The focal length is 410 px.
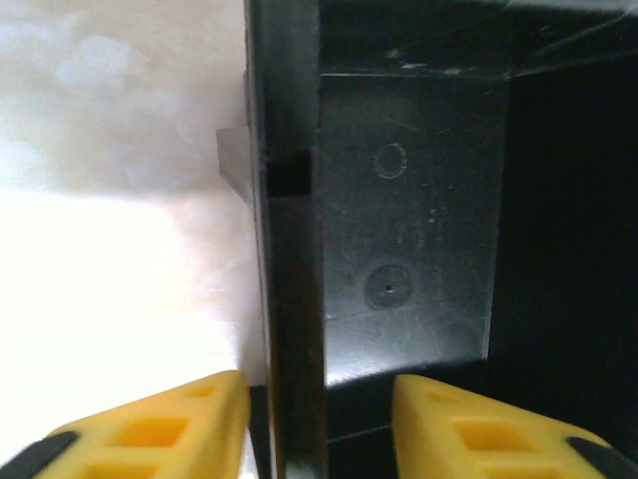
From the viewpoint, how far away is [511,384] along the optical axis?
172 mm

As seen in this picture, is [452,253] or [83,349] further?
[452,253]

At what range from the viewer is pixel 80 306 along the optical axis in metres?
0.131

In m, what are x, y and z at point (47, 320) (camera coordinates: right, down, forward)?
(-0.086, 0.026, 0.130)

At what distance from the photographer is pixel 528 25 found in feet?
0.271

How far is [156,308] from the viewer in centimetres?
13.9

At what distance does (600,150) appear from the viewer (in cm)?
12.6

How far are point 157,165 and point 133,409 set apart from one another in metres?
0.080

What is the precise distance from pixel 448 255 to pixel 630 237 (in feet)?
0.197

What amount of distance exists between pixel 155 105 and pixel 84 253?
0.168 feet

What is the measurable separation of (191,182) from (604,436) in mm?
159

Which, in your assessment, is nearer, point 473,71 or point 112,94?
point 112,94

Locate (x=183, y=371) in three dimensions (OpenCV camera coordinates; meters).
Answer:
(-0.049, 0.047, 0.147)

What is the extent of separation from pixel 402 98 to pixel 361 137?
0.064ft

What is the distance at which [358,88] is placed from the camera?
0.445 ft

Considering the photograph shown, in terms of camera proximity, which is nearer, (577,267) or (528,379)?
(577,267)

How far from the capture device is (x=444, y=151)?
0.152 m

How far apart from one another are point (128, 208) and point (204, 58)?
52mm

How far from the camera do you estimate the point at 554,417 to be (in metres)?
0.153

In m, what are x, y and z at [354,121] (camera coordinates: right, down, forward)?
(0.012, -0.039, 0.138)

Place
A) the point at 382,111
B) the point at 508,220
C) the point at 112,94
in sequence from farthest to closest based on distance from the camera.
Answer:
the point at 508,220
the point at 382,111
the point at 112,94

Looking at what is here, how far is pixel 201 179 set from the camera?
13.3 cm

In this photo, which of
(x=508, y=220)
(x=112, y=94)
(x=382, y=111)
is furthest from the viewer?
(x=508, y=220)
